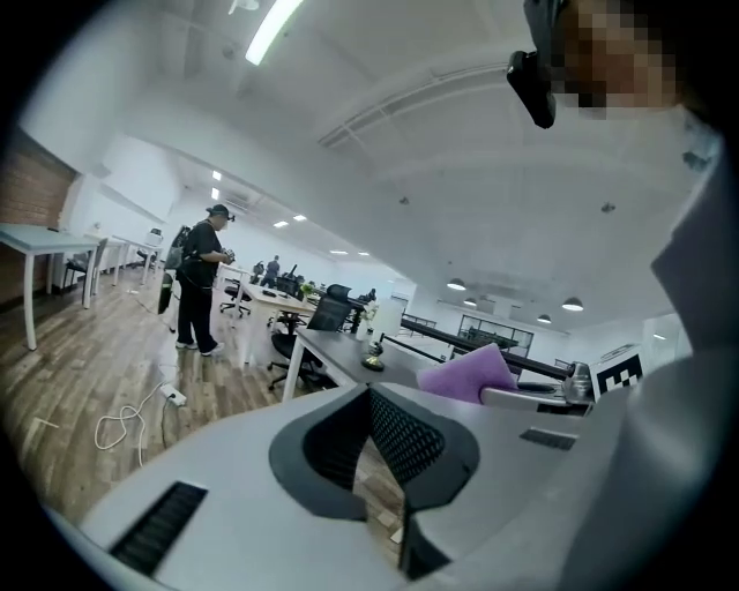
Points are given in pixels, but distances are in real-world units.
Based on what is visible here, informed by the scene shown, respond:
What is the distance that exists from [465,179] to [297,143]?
9.915 feet

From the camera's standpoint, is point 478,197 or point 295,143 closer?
point 295,143

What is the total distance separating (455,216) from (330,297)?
11.656ft

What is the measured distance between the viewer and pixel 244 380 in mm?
1385

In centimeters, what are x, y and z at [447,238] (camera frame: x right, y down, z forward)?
(221.4, -160.8, 463.4)

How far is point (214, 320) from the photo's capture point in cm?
233.1

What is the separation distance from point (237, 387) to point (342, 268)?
205.33 inches

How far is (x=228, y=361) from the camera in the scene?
5.027 feet

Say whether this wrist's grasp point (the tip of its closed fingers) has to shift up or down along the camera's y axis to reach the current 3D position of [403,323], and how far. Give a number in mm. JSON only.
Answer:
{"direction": "down", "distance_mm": 231}

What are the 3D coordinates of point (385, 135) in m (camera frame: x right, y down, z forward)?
(0.247, -2.633, 2.290)

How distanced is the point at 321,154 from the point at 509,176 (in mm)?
3296

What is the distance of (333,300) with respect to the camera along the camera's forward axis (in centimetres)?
198.5

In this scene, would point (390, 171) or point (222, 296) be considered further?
point (222, 296)

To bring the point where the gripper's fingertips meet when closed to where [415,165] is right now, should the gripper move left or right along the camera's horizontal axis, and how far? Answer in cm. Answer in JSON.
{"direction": "right", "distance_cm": 83.0}

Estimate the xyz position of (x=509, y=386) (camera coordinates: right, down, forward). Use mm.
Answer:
(177, 117, 171)

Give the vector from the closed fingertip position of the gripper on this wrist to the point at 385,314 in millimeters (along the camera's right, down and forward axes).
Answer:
(70, 52, 789)

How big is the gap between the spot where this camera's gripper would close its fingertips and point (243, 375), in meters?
2.020

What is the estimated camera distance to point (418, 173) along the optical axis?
2.934 meters

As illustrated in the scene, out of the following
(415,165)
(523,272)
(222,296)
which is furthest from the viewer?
(523,272)

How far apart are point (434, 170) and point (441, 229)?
1.861m

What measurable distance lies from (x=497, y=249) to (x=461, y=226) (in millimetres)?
1304

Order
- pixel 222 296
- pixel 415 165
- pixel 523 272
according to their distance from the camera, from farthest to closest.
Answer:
pixel 523 272
pixel 222 296
pixel 415 165

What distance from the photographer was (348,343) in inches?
48.37

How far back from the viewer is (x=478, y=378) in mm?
190

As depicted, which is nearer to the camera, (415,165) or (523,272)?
(415,165)

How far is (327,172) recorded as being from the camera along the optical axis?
2.774 meters

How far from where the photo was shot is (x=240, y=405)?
106.3cm
